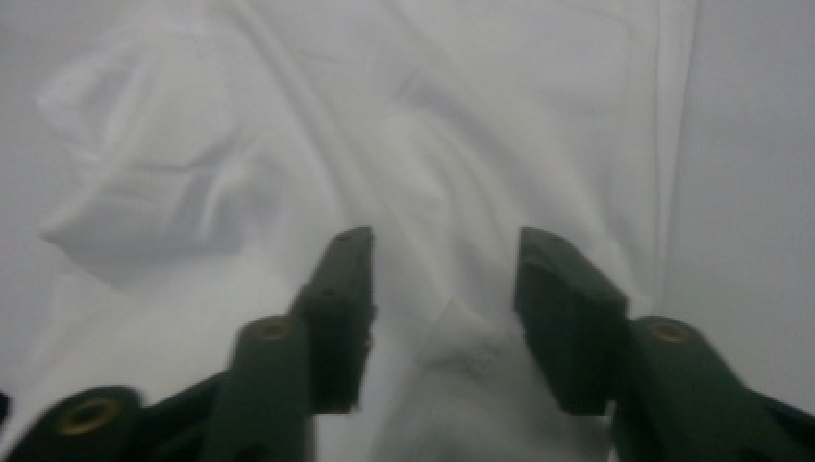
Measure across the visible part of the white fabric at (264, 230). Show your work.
Real span ≈ 22.1 cm
Edge pixels: (47, 230), (664, 230)
Apparent span = 664 − 47 = 617 px
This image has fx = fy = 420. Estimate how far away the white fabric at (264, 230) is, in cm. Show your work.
Depth = focal length × real span ÷ apparent span = 420 × 22.1 ÷ 617 = 15.0 cm
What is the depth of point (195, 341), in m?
0.134
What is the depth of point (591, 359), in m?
0.074
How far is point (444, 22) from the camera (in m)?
0.173
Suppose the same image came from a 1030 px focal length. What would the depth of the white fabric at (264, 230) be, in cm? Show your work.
Depth = focal length × real span ÷ apparent span = 1030 × 22.1 ÷ 617 = 36.9 cm
